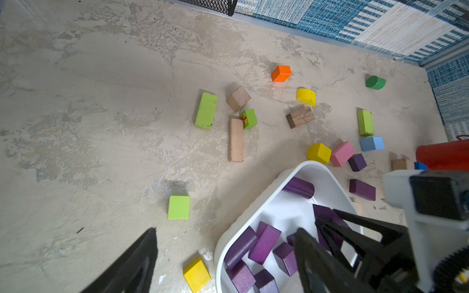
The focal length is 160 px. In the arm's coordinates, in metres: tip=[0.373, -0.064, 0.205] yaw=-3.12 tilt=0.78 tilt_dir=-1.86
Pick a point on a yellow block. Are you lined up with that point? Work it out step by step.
Yellow block: pixel (197, 278)
Going straight down, the gripper lands at: (194, 206)
Error right in the picture ≈ 0.007 m
Error up in the picture ≈ -0.088 m
Picture right, in the arm's axes = (cos(yaw), sin(yaw)) = (cos(-3.12), sin(-3.12)) = (-1.000, -0.022)
Picture up, in the arm's axes = (-sin(yaw), cos(yaw)) = (0.022, -1.000)
Move = error right · picture right + error up · picture up = 0.007 · (-1.000, -0.022) + (-0.088) · (0.022, -1.000) = (-0.009, 0.088) m
Goal = tip + move = (0.373, -0.064) + (-0.009, 0.088) = (0.364, 0.024) m
Distance to move = √((-0.009)² + 0.088²) = 0.088 m
Lined up (within 0.02 m)? 0.088 ≥ 0.02, so no
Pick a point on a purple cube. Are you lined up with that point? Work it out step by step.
Purple cube: pixel (284, 252)
Going straight down, the gripper lands at: (194, 206)
Error right in the picture ≈ 0.146 m
Error up in the picture ≈ -0.070 m
Picture right, in the arm's axes = (cos(yaw), sin(yaw)) = (cos(-3.12), sin(-3.12)) = (-1.000, -0.022)
Picture up, in the arm's axes = (-sin(yaw), cos(yaw)) = (0.022, -1.000)
Move = error right · picture right + error up · picture up = 0.146 · (-1.000, -0.022) + (-0.070) · (0.022, -1.000) = (-0.148, 0.067) m
Goal = tip + move = (0.373, -0.064) + (-0.148, 0.067) = (0.225, 0.003) m
Distance to move = √((-0.148)² + 0.067²) = 0.162 m
Lined up (within 0.02 m)? 0.162 ≥ 0.02, so no
